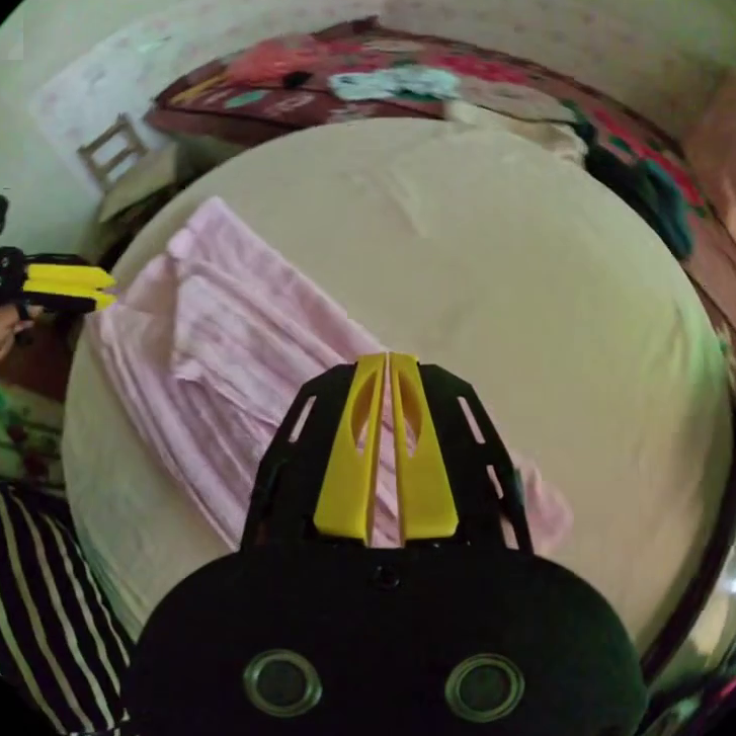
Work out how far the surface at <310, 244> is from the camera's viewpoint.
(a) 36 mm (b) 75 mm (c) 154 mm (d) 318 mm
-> d
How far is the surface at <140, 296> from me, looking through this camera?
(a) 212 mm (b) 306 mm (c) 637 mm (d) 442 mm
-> b
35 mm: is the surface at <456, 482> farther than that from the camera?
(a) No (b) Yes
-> b
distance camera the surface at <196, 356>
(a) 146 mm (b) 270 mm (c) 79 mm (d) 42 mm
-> b
